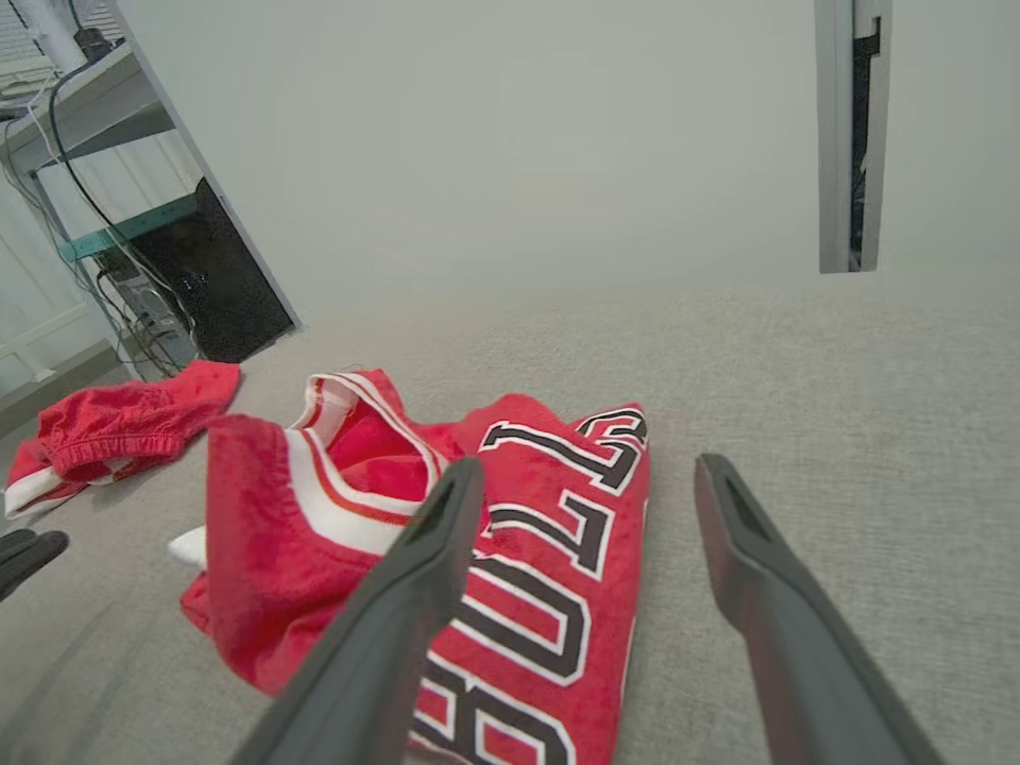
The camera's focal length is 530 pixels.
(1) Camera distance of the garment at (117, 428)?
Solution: About 37 centimeters from the camera.
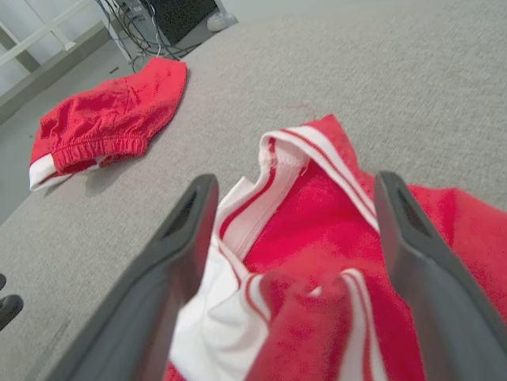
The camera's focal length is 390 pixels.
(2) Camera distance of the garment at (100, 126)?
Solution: About 34 centimeters from the camera.
